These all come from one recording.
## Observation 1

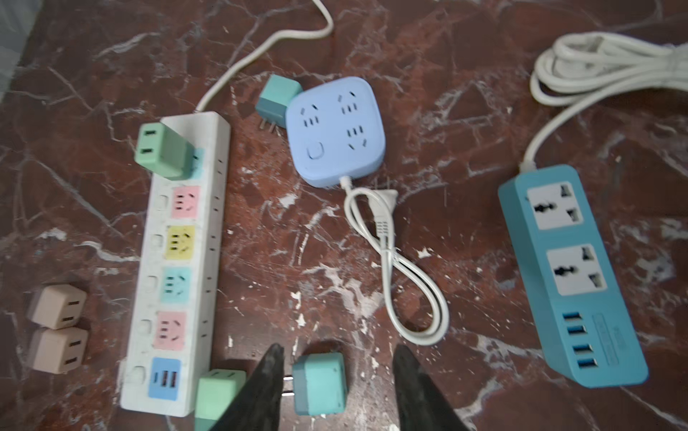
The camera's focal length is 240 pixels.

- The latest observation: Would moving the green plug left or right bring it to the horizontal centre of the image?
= right
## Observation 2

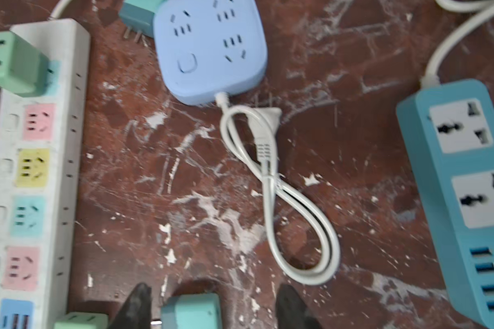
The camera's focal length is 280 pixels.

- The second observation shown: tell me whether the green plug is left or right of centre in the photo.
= left
